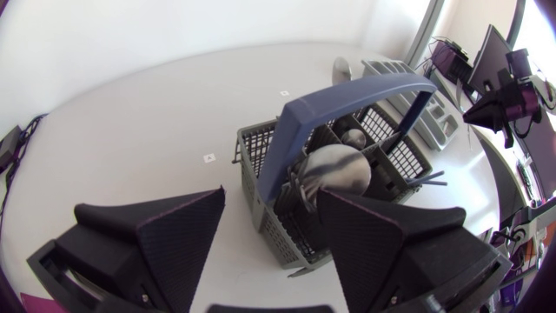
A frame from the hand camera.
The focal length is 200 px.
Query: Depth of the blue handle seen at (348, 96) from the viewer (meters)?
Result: Approximately 0.10 m
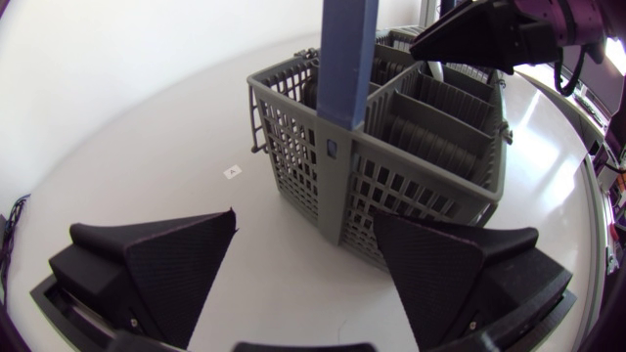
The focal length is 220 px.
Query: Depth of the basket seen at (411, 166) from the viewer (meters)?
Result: Approximately 0.07 m
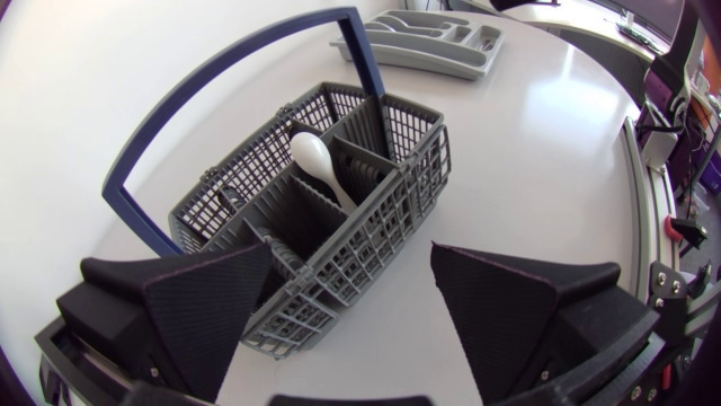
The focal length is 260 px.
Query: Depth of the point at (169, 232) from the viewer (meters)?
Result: Approximately 0.35 m
